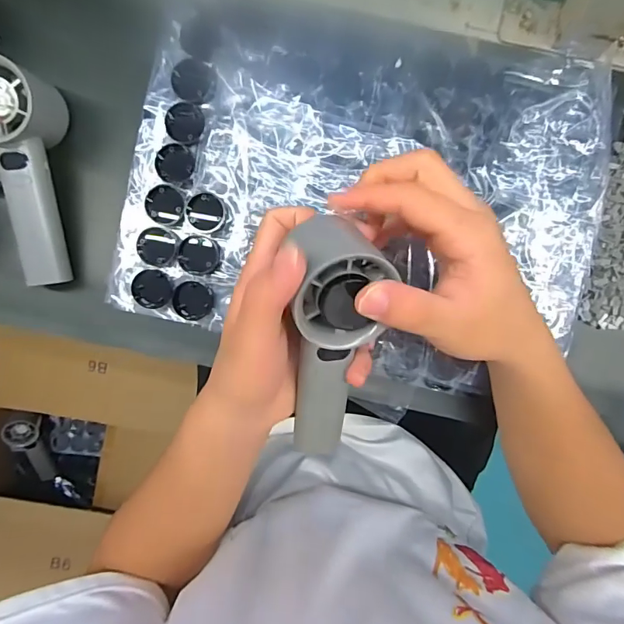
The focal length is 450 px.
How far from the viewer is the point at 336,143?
1.139 feet

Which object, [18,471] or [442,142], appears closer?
[442,142]

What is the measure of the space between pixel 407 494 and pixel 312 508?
0.129m

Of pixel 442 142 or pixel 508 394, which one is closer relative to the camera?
pixel 508 394

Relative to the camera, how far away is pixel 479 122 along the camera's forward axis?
0.352 meters

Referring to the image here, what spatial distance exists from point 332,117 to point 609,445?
0.315 metres

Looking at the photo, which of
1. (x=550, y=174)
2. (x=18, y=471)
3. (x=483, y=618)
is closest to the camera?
(x=483, y=618)

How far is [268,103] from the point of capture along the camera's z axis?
1.116 ft

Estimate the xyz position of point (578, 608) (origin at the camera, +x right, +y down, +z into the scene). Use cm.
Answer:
(17.4, 19.3, 29.2)

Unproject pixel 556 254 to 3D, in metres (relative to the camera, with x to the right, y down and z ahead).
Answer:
(0.186, -0.043, 0.341)

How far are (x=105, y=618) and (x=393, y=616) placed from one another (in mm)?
188

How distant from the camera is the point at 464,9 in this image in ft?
1.194

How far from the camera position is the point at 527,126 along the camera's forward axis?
1.112 feet

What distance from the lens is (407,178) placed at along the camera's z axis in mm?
258

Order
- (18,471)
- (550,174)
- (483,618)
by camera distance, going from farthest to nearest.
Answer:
(18,471), (550,174), (483,618)

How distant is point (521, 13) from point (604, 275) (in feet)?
0.723

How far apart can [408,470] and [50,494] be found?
771mm

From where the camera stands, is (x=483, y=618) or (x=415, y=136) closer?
(x=483, y=618)

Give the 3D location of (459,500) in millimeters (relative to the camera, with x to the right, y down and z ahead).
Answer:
(172, 219, 523)

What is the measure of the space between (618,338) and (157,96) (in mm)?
418

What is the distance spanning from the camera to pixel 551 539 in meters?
0.360

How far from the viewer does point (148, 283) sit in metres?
0.346

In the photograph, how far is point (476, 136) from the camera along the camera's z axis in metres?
0.352
